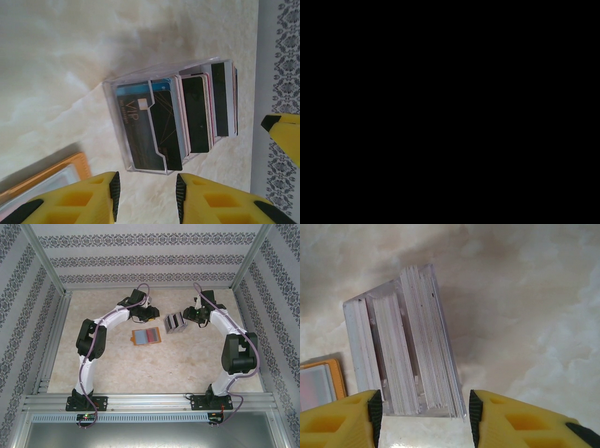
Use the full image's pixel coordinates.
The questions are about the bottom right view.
Input: Sideways distance, fingertips to the credit cards near column 408, row 350? Give it in millimetres.
Output: 11 millimeters left
Input: Along the approach axis only, how far from the fingertips to the credit cards near column 408, row 350? Give it in millimetres.
Output: 54 millimeters
